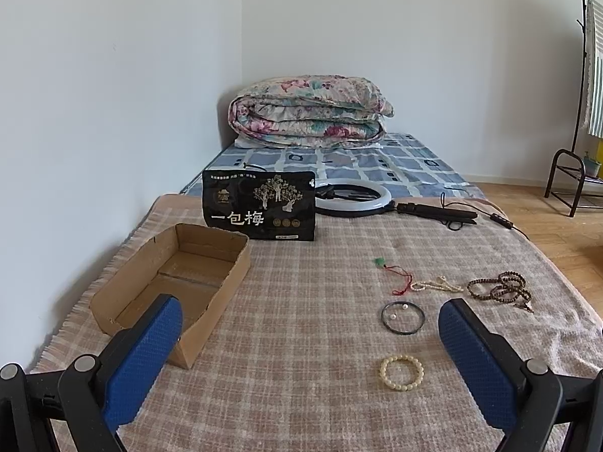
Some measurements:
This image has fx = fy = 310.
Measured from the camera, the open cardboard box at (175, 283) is 50.0cm away.
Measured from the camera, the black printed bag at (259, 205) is 63.8cm away.
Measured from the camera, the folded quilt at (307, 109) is 136.0cm away.
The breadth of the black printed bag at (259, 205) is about 14.6cm.
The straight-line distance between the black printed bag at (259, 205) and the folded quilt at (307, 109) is 85.3cm.
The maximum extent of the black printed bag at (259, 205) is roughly 24.3cm.
